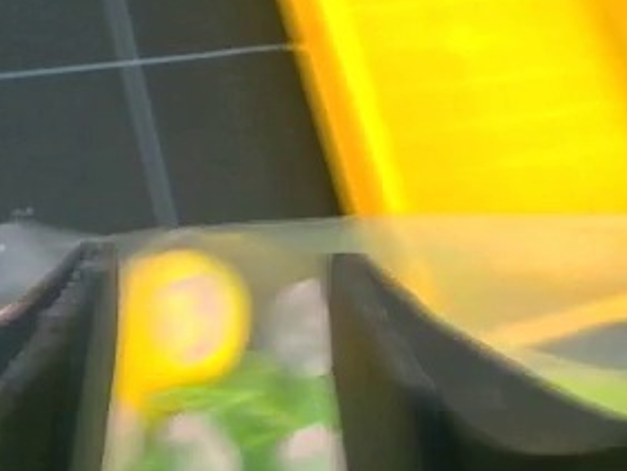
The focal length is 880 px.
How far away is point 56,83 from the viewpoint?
0.431 meters

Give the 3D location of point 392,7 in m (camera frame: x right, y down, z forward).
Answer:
(0.047, -0.137, 0.520)

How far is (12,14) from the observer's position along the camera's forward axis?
1.422 ft

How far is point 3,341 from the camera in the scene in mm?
105

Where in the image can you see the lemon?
[178, 314]

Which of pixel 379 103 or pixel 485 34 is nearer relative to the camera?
pixel 379 103

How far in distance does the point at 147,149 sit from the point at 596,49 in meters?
0.306

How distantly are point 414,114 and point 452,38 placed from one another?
0.203 feet

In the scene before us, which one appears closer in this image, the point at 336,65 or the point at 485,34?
the point at 336,65

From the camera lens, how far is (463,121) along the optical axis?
0.514 m

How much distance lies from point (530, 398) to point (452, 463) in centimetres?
2.7

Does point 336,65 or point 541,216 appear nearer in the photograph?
point 336,65

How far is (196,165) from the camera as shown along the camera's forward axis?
1.465ft

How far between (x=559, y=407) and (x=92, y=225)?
14.07 inches

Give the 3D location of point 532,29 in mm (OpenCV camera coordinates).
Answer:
(137, -130, 554)

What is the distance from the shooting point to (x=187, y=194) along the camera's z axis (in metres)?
0.440

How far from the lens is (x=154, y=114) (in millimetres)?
446

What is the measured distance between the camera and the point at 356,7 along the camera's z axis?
1.675 ft
